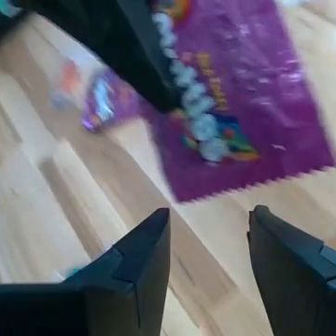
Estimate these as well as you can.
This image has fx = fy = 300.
(1) Would pixel (213, 255) be more than 0.11 m from the camera in this shot?
Solution: Yes.
(2) farther from camera: pixel (173, 224) or pixel (60, 180)?
Solution: Pixel (60, 180).
(3) Tell me the distance from the viewpoint to pixel (319, 83).
Solution: 0.261 m.
